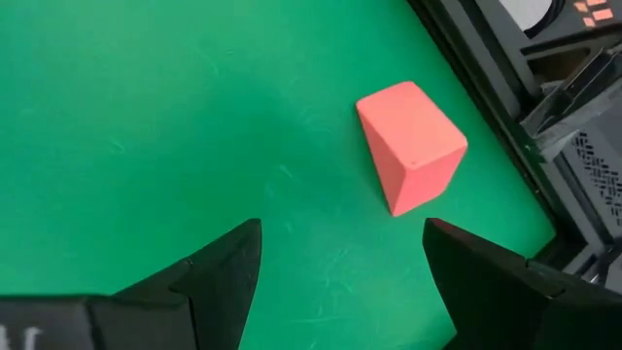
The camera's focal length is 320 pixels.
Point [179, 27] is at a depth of 119 millimetres.
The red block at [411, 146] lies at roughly 127 millimetres from the camera.
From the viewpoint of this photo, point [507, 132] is 147 millimetres away.
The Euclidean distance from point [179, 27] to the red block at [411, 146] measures 101 millimetres.
